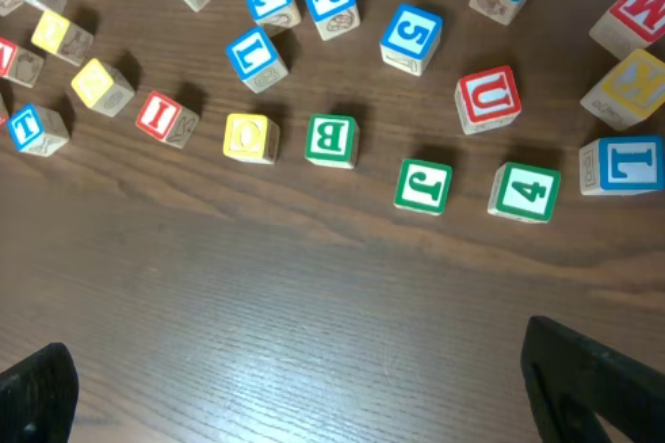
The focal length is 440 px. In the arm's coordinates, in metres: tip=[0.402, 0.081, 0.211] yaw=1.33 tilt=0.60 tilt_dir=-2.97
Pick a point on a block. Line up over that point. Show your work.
Block: pixel (645, 14)
Spot straight below the gripper: (369, 293)
Error right in the picture ≈ 0.159 m
Error up in the picture ≈ 0.159 m
Picture right, in the arm's axes = (cos(yaw), sin(yaw)) = (cos(1.33), sin(1.33)) = (0.238, 0.971)
Picture up, in the arm's axes = (-sin(yaw), cos(yaw)) = (-0.971, 0.238)
Move = error right * picture right + error up * picture up = 0.159 * (0.238, 0.971) + 0.159 * (-0.971, 0.238) = (-0.117, 0.192) m
New position = tip + move = (0.402, 0.081) + (-0.117, 0.192) = (0.285, 0.273) m
Length of the move = sqrt((-0.117)^2 + 0.192^2) = 0.225 m
Lined up already (within 0.02 m)? 0.225 >= 0.02, so no
